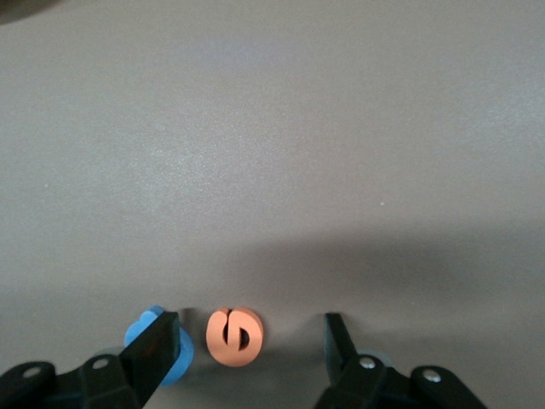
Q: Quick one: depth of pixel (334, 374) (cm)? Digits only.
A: 12.8
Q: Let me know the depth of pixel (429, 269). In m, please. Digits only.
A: 0.149
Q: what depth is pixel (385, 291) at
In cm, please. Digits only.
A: 15.0
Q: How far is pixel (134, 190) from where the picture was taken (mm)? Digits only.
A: 160
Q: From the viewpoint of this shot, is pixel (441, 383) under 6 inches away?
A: Yep.
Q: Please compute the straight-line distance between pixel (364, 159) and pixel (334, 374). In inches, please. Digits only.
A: 3.6
